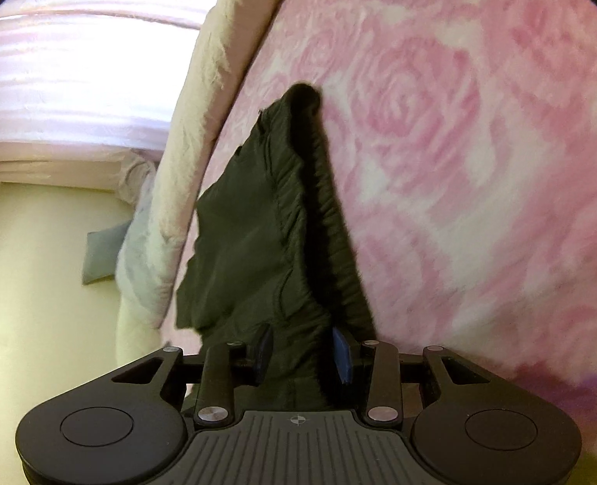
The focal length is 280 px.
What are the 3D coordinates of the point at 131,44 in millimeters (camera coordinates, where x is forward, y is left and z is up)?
(1178, 973, 1194)

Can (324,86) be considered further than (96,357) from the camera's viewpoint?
No

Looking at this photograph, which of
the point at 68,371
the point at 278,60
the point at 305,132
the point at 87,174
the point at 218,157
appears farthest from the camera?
the point at 87,174

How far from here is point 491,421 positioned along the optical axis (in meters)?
0.044

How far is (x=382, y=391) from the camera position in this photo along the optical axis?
6.3 centimetres

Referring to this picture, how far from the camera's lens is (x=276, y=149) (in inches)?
7.77

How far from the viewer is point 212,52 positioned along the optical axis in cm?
45.5

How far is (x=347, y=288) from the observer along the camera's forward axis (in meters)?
0.141

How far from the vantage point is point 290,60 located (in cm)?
30.5

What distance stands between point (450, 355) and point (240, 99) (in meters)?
0.548

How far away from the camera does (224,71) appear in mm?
477

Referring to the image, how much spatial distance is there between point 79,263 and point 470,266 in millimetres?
2073

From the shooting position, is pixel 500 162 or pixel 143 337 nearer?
pixel 500 162

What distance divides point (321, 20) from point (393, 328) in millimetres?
311

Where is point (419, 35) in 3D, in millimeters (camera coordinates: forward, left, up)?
(127, -71, 125)

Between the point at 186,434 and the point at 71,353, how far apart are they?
192.1cm

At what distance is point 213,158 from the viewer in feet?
1.967

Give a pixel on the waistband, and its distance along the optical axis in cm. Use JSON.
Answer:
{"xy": [322, 210], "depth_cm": 16.7}
